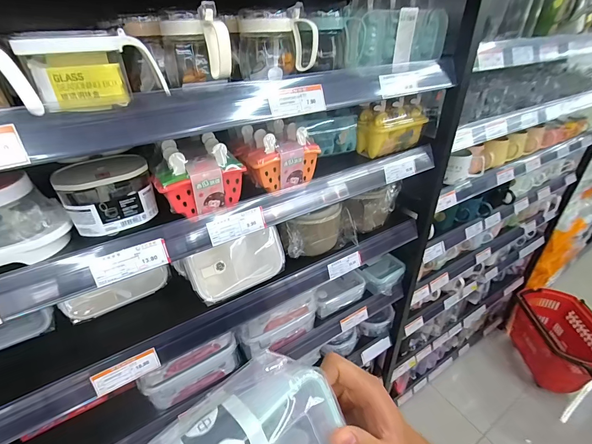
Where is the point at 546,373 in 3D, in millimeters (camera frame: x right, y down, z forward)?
(1225, 740, 1503)

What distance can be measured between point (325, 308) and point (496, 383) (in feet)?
5.07

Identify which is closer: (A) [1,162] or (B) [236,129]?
(A) [1,162]

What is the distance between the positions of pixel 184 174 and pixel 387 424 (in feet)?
1.25

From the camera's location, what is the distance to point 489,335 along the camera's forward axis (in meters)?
1.81

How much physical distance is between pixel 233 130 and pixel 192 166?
0.517ft

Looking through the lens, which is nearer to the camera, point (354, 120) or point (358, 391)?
point (358, 391)

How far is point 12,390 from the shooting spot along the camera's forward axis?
1.722ft

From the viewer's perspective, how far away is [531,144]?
1.04 m

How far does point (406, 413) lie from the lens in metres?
1.58

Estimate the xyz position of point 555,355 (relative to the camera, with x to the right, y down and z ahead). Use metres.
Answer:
(1.169, 0.603, 1.386)

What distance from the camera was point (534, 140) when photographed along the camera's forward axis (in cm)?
103.8

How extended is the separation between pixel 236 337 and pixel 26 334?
14.91 inches

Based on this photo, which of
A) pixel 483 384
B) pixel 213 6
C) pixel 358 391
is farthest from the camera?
pixel 483 384

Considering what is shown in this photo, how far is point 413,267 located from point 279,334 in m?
0.44

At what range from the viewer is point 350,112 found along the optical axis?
0.66 metres

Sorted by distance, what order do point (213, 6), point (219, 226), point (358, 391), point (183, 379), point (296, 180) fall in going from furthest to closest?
1. point (183, 379)
2. point (296, 180)
3. point (219, 226)
4. point (213, 6)
5. point (358, 391)

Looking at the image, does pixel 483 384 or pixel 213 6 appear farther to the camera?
pixel 483 384

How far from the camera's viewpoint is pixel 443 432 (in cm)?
155.4

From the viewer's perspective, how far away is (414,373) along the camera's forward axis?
145.3cm

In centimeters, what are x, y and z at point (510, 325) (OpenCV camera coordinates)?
(128.2, 61.9, 184.1)

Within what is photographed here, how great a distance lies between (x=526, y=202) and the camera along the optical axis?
1212mm

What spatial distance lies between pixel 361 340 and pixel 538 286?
1.40m
